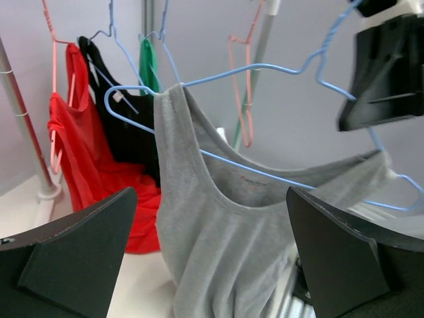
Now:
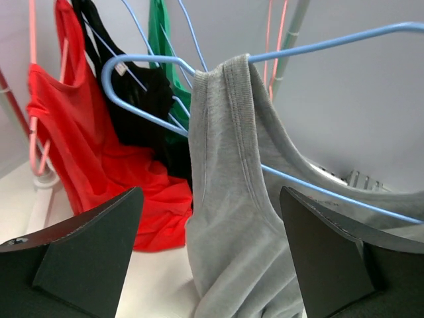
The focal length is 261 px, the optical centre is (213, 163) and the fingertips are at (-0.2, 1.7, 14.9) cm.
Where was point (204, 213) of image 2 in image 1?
[169, 196]
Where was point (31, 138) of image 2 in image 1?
[51, 147]
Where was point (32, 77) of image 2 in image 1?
[52, 101]
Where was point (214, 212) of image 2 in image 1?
[176, 193]
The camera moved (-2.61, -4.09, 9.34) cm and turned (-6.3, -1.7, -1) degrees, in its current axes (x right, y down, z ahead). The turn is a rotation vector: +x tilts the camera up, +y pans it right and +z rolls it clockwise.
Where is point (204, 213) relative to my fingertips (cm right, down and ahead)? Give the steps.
In image 1: (169, 196)
Lens distortion: small
With the camera's turn undone = (169, 196) rotated by (6.3, 1.7, 1) degrees = (177, 166)
Disparity in y = 166 − 213 = -47 px
Pixels from centre = 166 − 163 = 3 px
Depth = (focal length × move down − pixels from centre × move ahead) / disparity = (261 × (-4.09) − 3 × 9.34) / (-47) = (-1067.49 − 28.02) / (-47) = -1095.51 / (-47) = 23.3 cm
Right of the camera = (x − centre x) × depth / focal length = (204 − 213) × 23.3 / 261 = -0.8 cm
Down from the camera = (y − centre y) × depth / focal length = (213 − 163) × 23.3 / 261 = 4.5 cm
Offset = (right, down, depth) − fingertips = (-0.8, 4.5, 23.3) − (-0.2, 1.7, 14.9) = (-0.6, 2.8, 8.4) cm
Between the fingers? no
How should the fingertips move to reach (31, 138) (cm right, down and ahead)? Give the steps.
In image 1: (51, 147)
Lens distortion: small
With the camera's turn undone = (51, 147) rotated by (6.3, 1.7, 1) degrees = (60, 116)
Disparity in x = 60 − 31 = 29 px
Pixels from centre = 60 − 213 = -153 px
Depth = (focal length × move right − pixels from centre × move ahead) / disparity = (261 × (-2.61) − (-153) × 9.34) / 29 = (-681.21 − (-1429.02)) / 29 = 747.81 / 29 = 25.8 cm
Right of the camera ≈ -18.3 cm
Down from the camera ≈ -2.4 cm
Offset = (right, down, depth) − fingertips = (-18.3, -2.4, 25.8) − (-0.2, 1.7, 14.9) = (-18.1, -4.1, 10.9) cm
Between the fingers? no
